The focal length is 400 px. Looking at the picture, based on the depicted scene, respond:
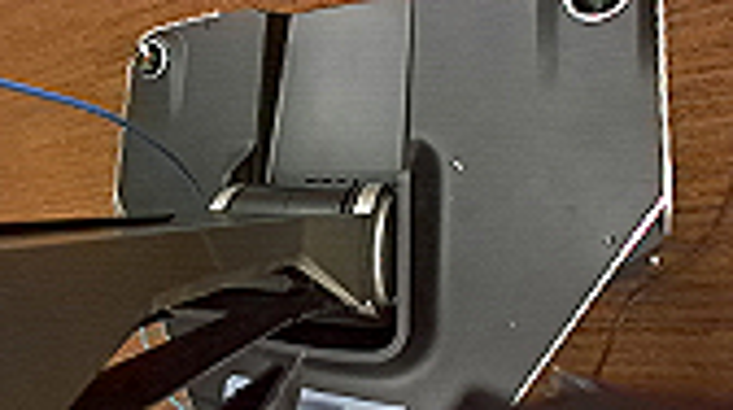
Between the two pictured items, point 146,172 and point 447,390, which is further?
point 146,172

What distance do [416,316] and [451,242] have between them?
0.080m

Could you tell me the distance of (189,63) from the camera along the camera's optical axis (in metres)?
0.526

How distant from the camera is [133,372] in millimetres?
162

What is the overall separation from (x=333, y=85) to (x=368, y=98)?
5.1 centimetres

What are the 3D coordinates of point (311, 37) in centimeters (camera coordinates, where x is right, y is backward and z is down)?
(-6.9, -50.3, -21.5)

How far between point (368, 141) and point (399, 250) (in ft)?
0.494

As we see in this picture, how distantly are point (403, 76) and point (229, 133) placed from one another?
0.745ft

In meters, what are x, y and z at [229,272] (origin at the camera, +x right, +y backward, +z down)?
(-0.063, -0.183, 0.032)

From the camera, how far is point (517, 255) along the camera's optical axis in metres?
0.369

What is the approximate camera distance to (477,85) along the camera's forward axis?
1.311 ft

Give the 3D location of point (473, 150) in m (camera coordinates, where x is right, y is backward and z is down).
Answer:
(0.106, -0.387, -0.054)

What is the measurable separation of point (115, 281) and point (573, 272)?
0.354m

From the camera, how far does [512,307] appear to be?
1.204 feet

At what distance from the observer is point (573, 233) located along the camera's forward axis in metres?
0.359

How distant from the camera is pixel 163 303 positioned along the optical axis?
0.152 metres

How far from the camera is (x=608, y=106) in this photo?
0.358 m

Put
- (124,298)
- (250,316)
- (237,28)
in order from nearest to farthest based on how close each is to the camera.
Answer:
1. (124,298)
2. (250,316)
3. (237,28)

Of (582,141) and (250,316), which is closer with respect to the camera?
(250,316)

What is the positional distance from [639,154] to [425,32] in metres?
0.239

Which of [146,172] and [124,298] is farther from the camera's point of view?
[146,172]

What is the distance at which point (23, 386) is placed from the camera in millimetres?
106

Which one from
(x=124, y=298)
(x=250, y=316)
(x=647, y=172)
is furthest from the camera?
(x=647, y=172)
